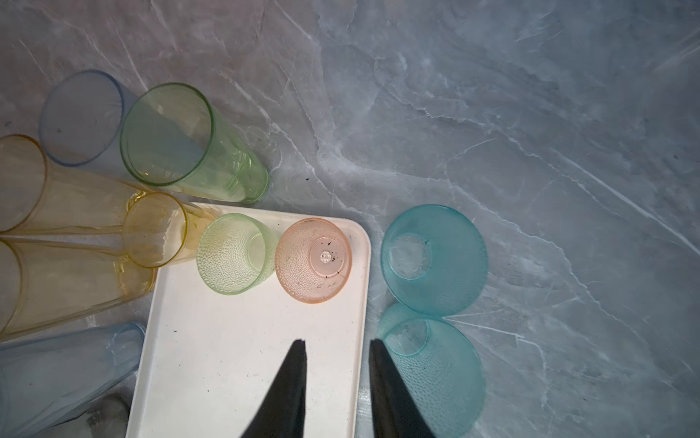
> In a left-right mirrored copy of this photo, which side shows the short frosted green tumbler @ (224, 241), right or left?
right
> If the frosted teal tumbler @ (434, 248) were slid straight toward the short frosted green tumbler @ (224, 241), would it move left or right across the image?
left
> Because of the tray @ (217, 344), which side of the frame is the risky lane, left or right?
left
